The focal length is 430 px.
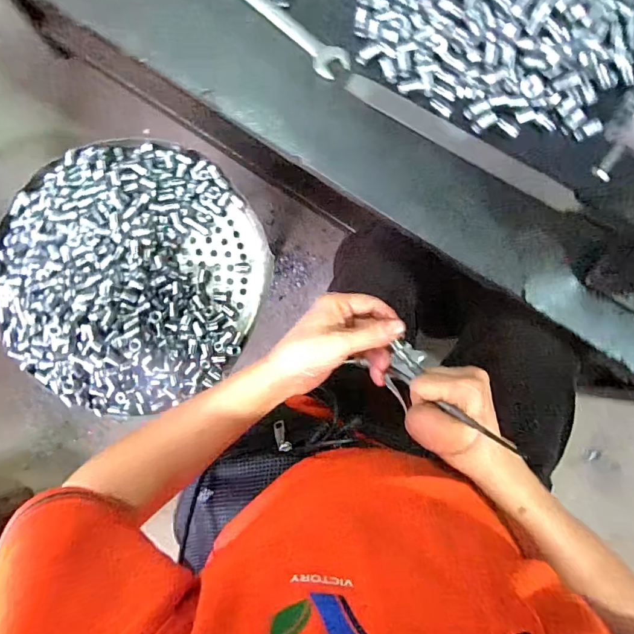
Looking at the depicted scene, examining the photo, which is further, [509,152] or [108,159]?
[108,159]

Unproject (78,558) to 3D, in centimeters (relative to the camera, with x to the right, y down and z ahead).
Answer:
(-13.7, 13.8, 25.1)

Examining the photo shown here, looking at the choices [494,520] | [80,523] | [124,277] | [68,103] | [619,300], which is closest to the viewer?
[80,523]

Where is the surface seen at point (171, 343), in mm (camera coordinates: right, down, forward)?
(-198, 36, 586)

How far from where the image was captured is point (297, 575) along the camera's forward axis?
0.771 feet

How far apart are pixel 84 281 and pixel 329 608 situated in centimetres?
53.5

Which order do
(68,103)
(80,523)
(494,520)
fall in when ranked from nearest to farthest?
(80,523) < (494,520) < (68,103)

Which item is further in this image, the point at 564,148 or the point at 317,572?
the point at 564,148

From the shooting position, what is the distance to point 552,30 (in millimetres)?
411

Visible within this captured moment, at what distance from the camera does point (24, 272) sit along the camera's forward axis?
1.900ft

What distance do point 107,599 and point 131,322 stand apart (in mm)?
386

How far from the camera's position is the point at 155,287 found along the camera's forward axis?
602 mm

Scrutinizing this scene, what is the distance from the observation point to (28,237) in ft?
1.900

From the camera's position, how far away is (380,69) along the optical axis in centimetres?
42.5

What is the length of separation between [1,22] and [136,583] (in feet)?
4.235

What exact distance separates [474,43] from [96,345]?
0.554 m

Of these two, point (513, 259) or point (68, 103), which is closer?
point (513, 259)

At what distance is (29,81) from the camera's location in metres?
1.022

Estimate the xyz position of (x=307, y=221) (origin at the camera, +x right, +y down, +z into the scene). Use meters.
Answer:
(-0.025, -0.234, 1.038)

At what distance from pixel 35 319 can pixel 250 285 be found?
0.954 ft

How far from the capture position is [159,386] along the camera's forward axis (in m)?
0.589

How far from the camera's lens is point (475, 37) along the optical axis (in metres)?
0.414

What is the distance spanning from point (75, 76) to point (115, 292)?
779mm
